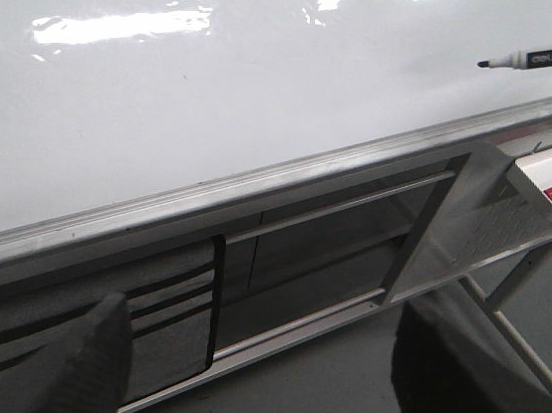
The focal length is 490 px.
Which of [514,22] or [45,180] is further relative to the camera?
[514,22]

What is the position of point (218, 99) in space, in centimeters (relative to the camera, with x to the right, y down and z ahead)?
(-4.0, -7.4, 33.7)

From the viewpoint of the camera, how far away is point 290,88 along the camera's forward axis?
36.0cm

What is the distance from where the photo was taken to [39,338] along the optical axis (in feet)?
1.385

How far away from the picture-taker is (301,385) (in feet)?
3.622

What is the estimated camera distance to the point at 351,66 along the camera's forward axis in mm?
378

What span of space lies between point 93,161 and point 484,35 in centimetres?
33.8

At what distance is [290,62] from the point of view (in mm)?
354

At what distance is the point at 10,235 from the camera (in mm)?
302

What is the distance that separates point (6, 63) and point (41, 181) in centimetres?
7.1

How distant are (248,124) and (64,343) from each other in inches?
11.06

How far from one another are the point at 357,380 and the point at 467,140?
819 millimetres

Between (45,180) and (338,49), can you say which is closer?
(45,180)

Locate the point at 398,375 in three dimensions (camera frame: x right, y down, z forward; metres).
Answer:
(0.028, 0.038, 0.113)

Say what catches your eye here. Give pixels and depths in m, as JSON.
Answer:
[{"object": "grey tray", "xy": [545, 194], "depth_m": 0.614}, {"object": "whiteboard", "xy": [197, 102], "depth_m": 0.331}]

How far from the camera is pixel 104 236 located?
0.325 metres

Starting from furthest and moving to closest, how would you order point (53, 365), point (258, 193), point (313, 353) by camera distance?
1. point (313, 353)
2. point (258, 193)
3. point (53, 365)

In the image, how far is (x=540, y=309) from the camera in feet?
4.363
